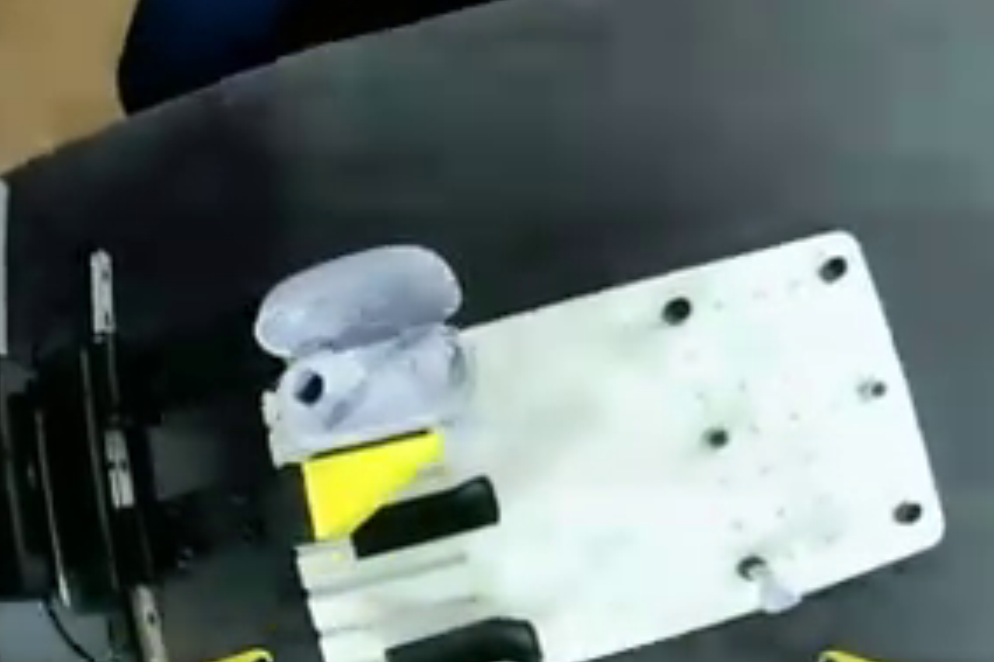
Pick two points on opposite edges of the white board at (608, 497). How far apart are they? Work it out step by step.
Physical span ≈ 15.9 cm
Opposite edges: (554, 305), (650, 642)
Apparent span = √((650 − 554)² + (642 − 305)²) = 350 px
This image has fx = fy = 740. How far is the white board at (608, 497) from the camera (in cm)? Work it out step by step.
Depth = focal length × physical span ÷ apparent span = 740 × 15.9 ÷ 350 = 33.6 cm
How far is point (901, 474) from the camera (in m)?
0.33
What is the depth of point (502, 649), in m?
0.30
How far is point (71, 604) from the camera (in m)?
0.17
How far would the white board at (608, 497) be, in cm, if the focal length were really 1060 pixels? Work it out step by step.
Depth = focal length × physical span ÷ apparent span = 1060 × 15.9 ÷ 350 = 48.2 cm
